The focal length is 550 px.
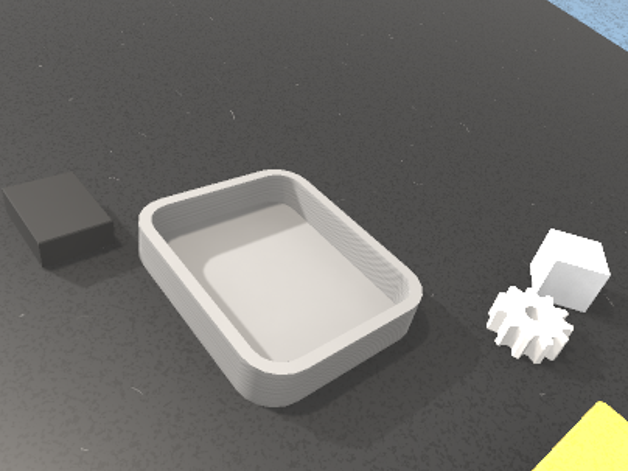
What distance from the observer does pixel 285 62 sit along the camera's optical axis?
2.098 ft

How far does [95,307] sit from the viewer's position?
1.059 ft

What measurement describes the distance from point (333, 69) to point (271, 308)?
39.7 cm

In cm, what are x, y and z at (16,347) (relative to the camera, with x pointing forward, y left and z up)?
(29.4, 15.5, -5.8)

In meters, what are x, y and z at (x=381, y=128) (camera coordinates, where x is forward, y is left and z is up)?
(0.557, -0.070, 0.110)

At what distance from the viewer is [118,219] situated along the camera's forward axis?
38.3 cm

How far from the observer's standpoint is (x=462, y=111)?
62.5 cm

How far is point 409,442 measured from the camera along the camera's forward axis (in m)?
0.291

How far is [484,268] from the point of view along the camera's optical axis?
41.2 centimetres

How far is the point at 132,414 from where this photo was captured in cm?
27.7

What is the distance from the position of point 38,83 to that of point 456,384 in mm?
442

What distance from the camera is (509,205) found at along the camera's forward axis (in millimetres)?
486
